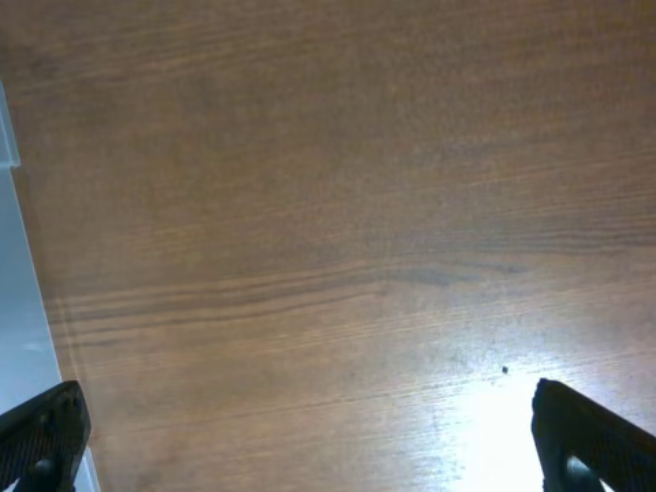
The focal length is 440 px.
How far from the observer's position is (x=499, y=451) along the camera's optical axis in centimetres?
33.2

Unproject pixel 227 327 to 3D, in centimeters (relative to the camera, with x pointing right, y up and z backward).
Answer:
(-7.1, -5.7, -30.8)

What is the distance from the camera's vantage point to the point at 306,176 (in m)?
0.30

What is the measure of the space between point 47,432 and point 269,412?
0.831ft

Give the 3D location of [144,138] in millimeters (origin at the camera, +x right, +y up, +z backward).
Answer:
(-125, 73, -292)

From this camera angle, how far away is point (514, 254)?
1.045ft

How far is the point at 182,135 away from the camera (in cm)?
29.4

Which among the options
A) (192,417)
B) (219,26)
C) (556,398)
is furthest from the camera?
(192,417)

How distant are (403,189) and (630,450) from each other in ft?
0.81

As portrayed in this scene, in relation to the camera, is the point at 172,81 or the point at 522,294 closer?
the point at 172,81

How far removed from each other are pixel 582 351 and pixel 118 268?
1.100ft

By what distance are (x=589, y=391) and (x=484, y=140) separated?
198 millimetres

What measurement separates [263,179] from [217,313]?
98 mm

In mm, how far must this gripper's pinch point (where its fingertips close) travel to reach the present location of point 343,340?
223

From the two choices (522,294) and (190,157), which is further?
(522,294)

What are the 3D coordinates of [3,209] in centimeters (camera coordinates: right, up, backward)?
(-21.9, 2.4, -28.4)

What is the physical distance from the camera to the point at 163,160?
29.4cm

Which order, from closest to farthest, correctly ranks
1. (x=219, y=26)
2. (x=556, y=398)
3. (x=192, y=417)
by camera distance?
(x=556, y=398), (x=219, y=26), (x=192, y=417)

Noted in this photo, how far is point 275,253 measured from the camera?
0.31m

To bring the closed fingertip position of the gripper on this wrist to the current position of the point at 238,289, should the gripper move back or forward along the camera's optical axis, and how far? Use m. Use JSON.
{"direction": "forward", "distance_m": 0.211}

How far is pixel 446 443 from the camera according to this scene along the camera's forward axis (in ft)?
1.08

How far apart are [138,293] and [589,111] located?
0.34 m

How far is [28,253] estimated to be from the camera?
28.9 centimetres

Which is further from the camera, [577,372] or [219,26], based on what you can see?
[577,372]

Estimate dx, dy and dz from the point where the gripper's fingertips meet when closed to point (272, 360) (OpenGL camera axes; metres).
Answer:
(-0.033, -0.046, -0.218)

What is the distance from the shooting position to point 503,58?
0.31m

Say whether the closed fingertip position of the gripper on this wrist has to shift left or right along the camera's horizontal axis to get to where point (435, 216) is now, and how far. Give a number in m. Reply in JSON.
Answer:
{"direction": "right", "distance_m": 0.080}
